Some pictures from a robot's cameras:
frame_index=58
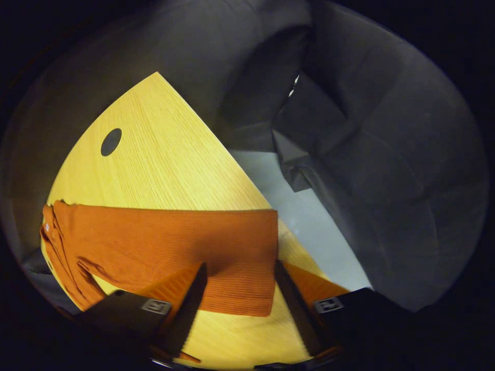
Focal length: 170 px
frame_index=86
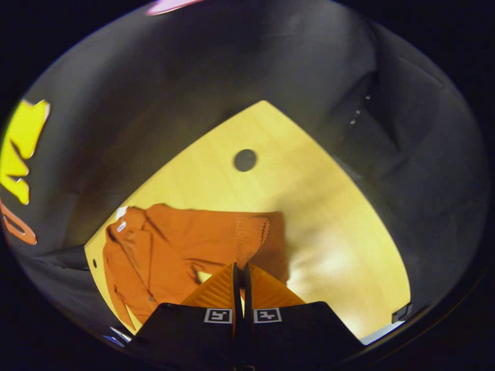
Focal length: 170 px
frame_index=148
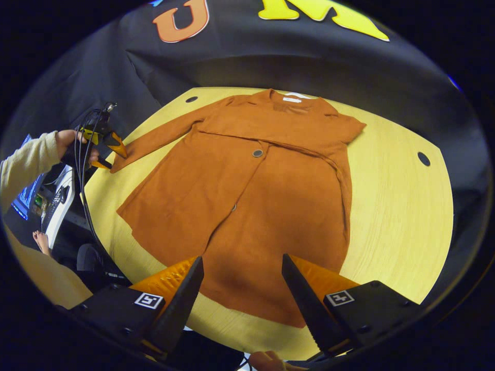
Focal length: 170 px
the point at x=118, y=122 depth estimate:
0.709 meters
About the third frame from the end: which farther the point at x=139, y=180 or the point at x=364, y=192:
the point at x=364, y=192
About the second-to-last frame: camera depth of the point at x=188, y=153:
0.382 meters
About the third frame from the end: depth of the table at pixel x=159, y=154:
0.184 meters
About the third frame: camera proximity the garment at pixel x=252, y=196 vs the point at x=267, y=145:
the garment at pixel x=252, y=196
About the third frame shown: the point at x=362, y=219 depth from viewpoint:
0.229 meters
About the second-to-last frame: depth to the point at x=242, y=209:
0.287 meters
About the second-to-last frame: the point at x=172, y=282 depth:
0.272 meters
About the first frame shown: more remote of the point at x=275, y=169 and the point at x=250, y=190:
the point at x=275, y=169
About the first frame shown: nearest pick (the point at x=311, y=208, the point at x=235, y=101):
the point at x=235, y=101
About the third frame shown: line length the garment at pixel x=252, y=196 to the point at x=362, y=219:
0.201 meters
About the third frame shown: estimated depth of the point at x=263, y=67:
0.435 meters
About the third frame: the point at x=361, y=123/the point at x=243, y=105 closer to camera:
the point at x=361, y=123
